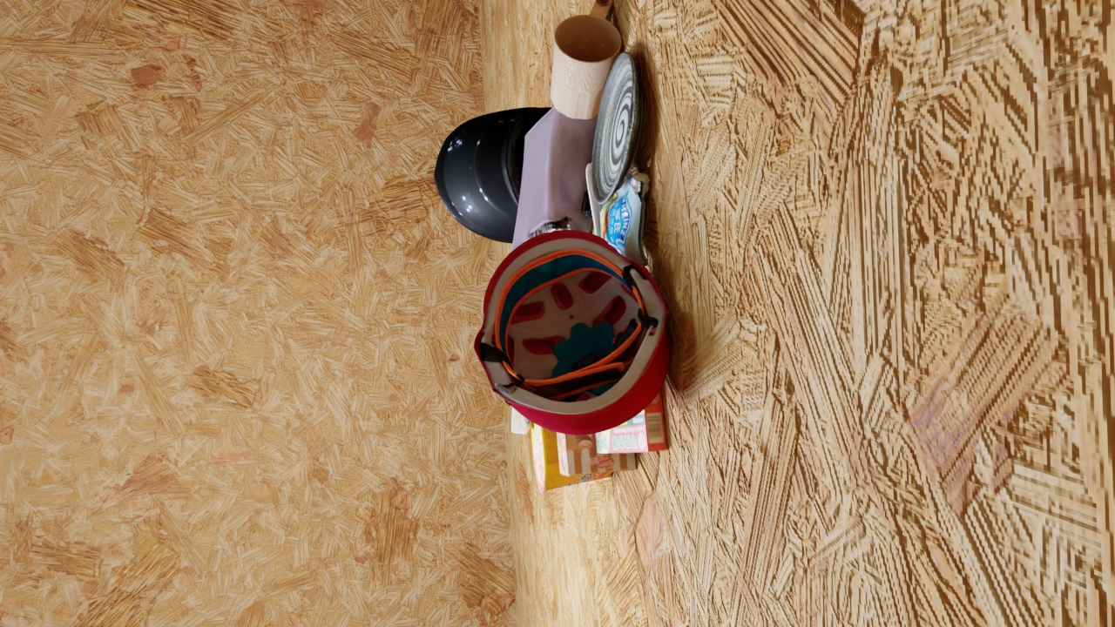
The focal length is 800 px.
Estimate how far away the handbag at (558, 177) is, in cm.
113.8
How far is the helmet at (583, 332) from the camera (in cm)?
89.4
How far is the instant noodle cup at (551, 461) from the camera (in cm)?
122.4
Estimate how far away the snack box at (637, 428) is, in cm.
98.0
